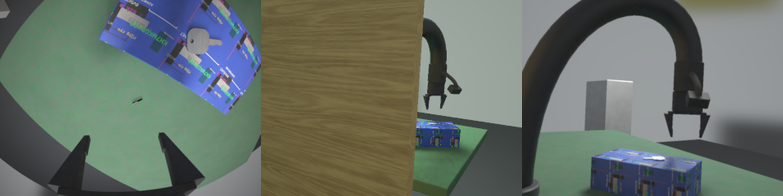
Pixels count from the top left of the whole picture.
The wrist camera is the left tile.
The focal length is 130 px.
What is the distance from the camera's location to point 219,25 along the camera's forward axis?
97mm

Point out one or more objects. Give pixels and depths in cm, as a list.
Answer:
- bolt [137, 101]: 21.5 cm
- box [165, 30]: 10.1 cm
- key [199, 41]: 10.4 cm

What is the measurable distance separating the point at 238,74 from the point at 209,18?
8.6cm

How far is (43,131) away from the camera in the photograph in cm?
143.2

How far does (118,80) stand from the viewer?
197mm

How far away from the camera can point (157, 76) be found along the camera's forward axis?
0.645 feet

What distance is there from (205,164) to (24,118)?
76.02 inches

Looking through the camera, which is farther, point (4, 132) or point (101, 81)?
point (4, 132)

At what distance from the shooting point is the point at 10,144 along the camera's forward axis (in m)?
1.64

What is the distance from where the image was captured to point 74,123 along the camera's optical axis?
239 mm

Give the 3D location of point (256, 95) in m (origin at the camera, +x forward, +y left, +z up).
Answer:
(0.235, -0.343, 0.007)

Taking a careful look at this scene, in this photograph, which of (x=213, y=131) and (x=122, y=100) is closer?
(x=122, y=100)

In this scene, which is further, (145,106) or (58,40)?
(145,106)

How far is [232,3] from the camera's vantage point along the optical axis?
0.416ft

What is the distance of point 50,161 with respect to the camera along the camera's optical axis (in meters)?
1.85

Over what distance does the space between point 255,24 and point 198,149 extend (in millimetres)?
354

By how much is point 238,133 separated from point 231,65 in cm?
34.6

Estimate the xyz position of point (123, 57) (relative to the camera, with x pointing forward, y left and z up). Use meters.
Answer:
(0.178, 0.009, 0.057)
